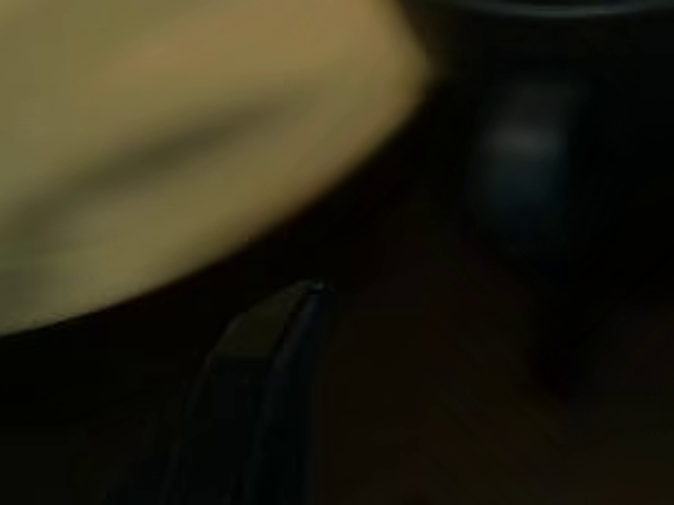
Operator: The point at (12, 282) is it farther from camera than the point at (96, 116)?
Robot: Nope
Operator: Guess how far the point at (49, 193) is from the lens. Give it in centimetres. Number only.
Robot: 23
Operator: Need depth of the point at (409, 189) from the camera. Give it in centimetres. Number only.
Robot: 19
